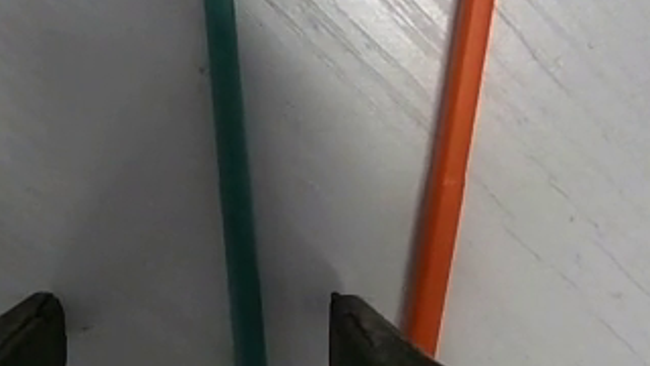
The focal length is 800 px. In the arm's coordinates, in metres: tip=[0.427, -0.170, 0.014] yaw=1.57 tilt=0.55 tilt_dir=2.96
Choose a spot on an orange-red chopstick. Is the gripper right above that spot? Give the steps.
Orange-red chopstick: at (466, 31)
Where the gripper would land: (192, 305)
Offset right in the image ≈ 0.046 m
Offset up in the image ≈ 0.052 m
Image right, in the arm's axes = (cos(yaw), sin(yaw)) = (cos(1.57), sin(1.57)) = (0.001, 1.000)
Image up, in the arm's axes = (-sin(yaw), cos(yaw)) = (-1.000, 0.001)
Move = offset right · image right + offset up · image up = 0.046 · (0.001, 1.000) + 0.052 · (-1.000, 0.001) = (-0.052, 0.046) m
Target = tip + move = (0.427, -0.170) + (-0.052, 0.046) = (0.375, -0.124) m
Distance to move = √((-0.052)² + 0.046²) = 0.069 m
Lined up (within 0.02 m)? 0.069 ≥ 0.02, so no
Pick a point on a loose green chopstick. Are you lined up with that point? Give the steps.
Loose green chopstick: at (228, 133)
Where the gripper would land: (192, 305)
Offset right in the image ≈ 0.006 m
Offset up in the image ≈ 0.034 m
Image right, in the arm's axes = (cos(yaw), sin(yaw)) = (cos(1.57), sin(1.57)) = (0.001, 1.000)
Image up, in the arm's axes = (-sin(yaw), cos(yaw)) = (-1.000, 0.001)
Move = offset right · image right + offset up · image up = 0.006 · (0.001, 1.000) + 0.034 · (-1.000, 0.001) = (-0.034, 0.006) m
Target = tip + move = (0.427, -0.170) + (-0.034, 0.006) = (0.393, -0.164) m
Distance to move = √((-0.034)² + 0.006²) = 0.035 m
Lined up (within 0.02 m)? 0.035 ≥ 0.02, so no
